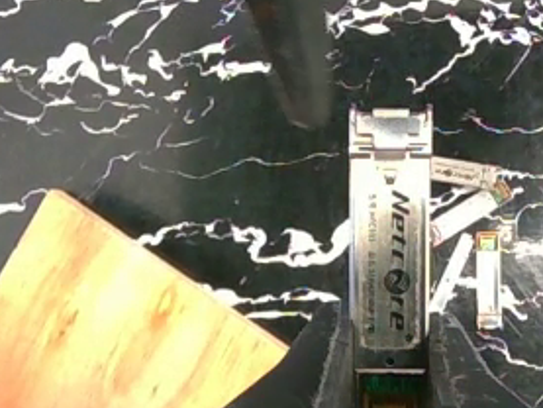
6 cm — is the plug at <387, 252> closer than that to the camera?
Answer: No
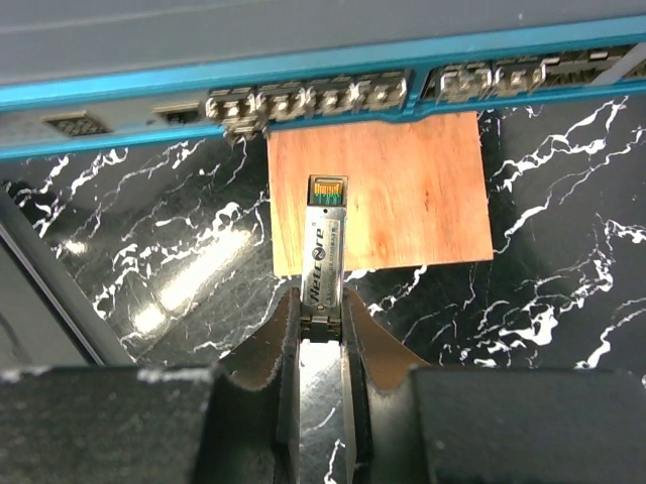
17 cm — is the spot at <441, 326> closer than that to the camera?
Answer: No
